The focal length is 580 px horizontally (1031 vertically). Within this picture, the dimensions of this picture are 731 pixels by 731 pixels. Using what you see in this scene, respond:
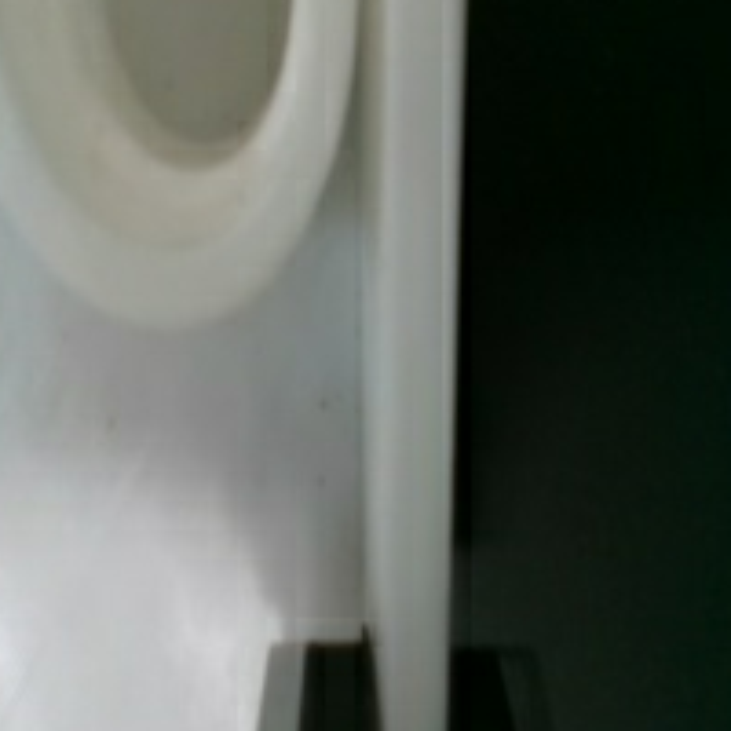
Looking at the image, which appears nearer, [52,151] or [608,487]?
[52,151]

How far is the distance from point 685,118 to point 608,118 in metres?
0.012

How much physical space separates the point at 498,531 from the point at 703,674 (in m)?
0.044

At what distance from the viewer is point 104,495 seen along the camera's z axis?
73 millimetres

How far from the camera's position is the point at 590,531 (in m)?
0.097

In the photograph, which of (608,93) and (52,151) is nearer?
(52,151)

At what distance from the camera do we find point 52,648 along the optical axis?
76 mm

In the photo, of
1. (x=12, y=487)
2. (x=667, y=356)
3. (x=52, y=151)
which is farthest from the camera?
(x=667, y=356)

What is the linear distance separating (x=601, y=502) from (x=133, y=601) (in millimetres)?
72

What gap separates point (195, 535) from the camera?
7.5cm

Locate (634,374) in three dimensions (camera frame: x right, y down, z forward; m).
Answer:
(0.043, 0.001, 0.092)

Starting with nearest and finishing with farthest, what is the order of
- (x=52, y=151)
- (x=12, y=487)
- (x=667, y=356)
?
(x=52, y=151) → (x=12, y=487) → (x=667, y=356)

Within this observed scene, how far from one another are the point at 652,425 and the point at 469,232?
37mm

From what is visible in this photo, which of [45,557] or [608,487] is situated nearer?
[45,557]

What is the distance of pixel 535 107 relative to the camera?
0.083 m

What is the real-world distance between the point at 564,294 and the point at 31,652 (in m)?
0.080

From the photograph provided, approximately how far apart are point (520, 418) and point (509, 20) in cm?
3.4

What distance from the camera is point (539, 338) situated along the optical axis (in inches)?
3.51

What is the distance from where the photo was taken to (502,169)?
0.274 ft

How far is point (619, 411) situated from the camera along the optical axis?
0.305 feet

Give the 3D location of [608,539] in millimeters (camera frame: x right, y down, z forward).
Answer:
(41, 16, 97)

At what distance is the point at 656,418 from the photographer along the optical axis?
0.094 meters

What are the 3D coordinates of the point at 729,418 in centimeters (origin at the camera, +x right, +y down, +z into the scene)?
(6.0, 0.5, 9.6)
